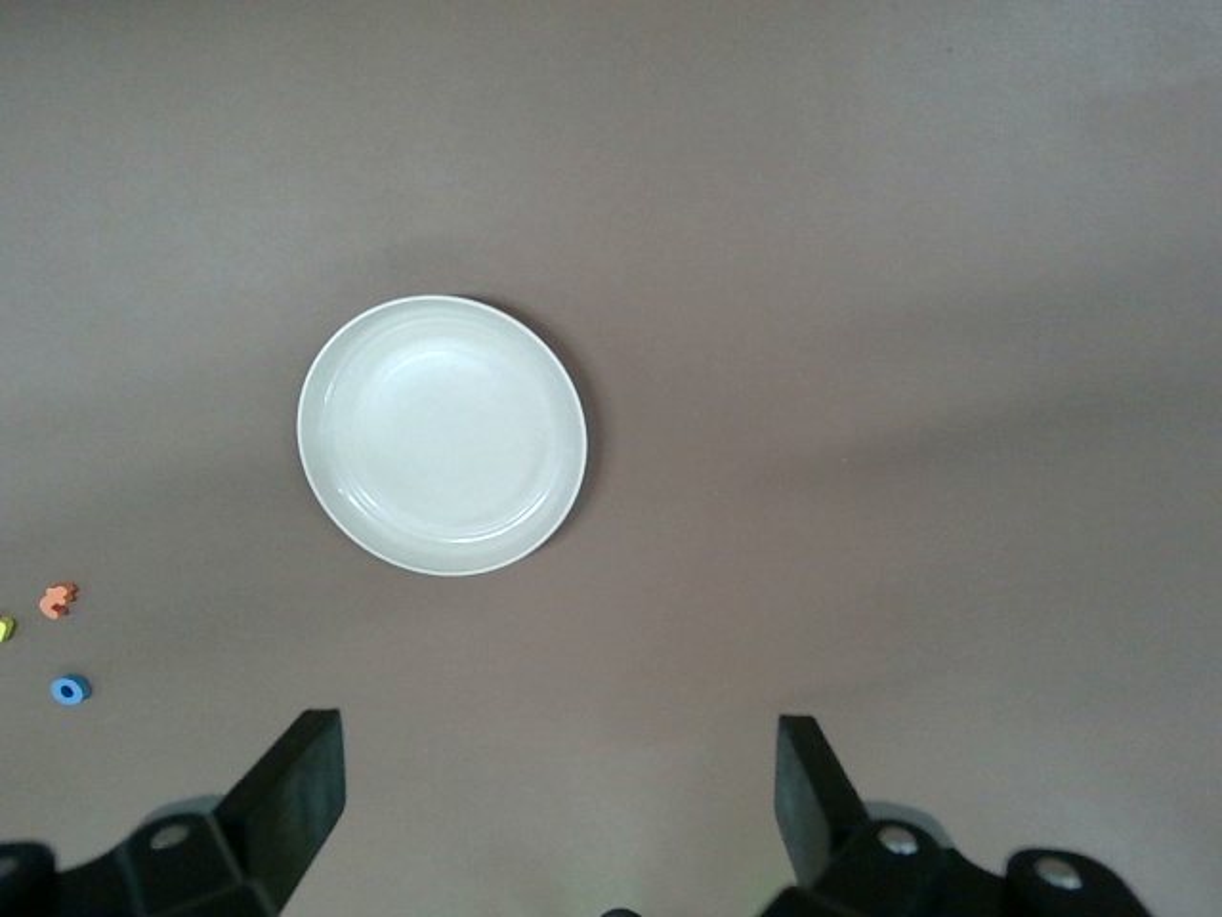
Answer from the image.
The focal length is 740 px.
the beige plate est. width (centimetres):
20.0
